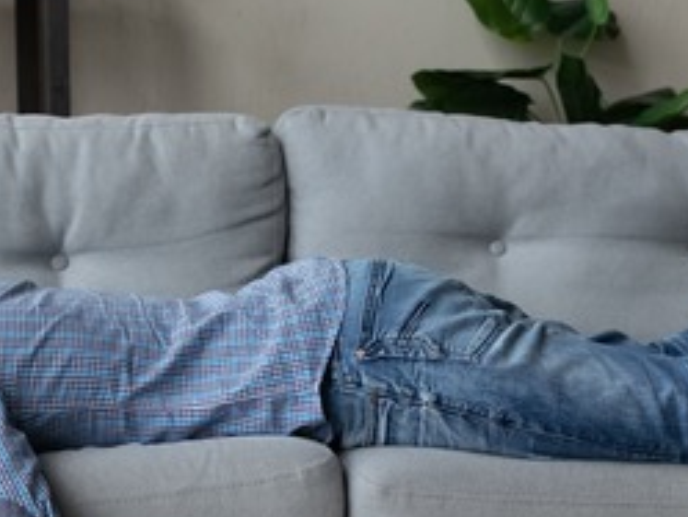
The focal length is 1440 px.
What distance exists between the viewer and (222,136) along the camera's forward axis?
79.2 inches

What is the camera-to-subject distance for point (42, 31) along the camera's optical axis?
2.48 meters

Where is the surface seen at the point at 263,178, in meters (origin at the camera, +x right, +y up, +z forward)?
(-0.11, 0.11, 2.01)

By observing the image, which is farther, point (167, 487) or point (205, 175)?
point (205, 175)

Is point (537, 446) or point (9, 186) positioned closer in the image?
point (537, 446)

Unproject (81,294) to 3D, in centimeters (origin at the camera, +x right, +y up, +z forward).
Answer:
(-29, -4, 158)

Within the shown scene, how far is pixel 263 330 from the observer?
5.18 feet

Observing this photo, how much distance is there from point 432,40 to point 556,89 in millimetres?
268

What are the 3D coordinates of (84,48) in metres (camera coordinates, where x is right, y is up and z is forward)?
(-0.50, 0.40, 2.74)

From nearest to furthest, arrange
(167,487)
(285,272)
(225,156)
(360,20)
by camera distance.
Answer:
(167,487) → (285,272) → (225,156) → (360,20)

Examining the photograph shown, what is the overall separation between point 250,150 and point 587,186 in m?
0.49

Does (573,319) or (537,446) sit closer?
(537,446)

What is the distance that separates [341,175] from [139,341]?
57 centimetres

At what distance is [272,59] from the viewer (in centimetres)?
286

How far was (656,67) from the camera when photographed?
10.1ft

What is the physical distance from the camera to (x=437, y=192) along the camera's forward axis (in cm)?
203

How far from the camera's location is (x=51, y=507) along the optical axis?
129cm

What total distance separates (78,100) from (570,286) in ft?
3.70

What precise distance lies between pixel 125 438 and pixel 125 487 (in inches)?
5.3

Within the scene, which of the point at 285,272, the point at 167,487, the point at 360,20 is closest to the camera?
the point at 167,487

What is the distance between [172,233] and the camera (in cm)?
195

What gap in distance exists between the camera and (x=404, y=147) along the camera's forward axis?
6.73ft

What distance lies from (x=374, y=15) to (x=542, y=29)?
0.33 meters
